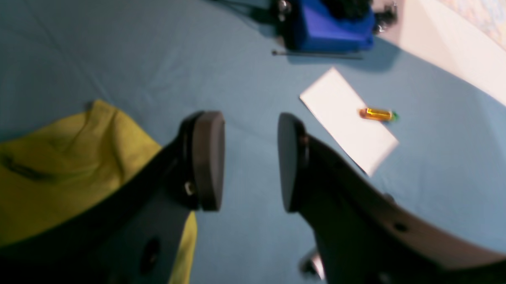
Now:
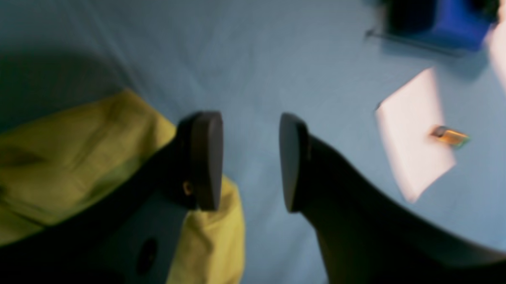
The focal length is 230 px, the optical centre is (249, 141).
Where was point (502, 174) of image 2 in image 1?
[466, 149]
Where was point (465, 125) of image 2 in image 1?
[395, 107]
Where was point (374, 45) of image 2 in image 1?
[281, 60]
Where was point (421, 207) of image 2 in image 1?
[379, 183]
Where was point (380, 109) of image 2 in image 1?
[301, 100]
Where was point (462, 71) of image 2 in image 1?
[370, 67]
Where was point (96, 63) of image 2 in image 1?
[86, 91]
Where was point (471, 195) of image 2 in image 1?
[437, 171]
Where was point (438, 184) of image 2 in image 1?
[389, 160]
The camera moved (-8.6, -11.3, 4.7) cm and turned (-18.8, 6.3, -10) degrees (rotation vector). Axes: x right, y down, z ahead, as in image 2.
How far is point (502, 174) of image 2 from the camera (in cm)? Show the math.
In image 1: (466, 149)
Lens distortion: too large to triangulate
Estimated depth ~ 36.6 cm
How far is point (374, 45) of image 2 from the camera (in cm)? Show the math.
In image 1: (281, 60)
Lens distortion: small
Corrected for the turn = (281, 60) rotated by (18.8, -6.3, 10) degrees = (282, -31)
Parallax in x = 282 - 374 = -92 px
Pixels from centre = 282 - 249 = 33 px
Depth = (focal length * move right - pixels from centre * move ahead) / parallax = (230 * (-8.6) - 33 * 4.7) / (-92) = (-1978 - 155.1) / (-92) = -2133.1 / (-92) = 23.2 cm
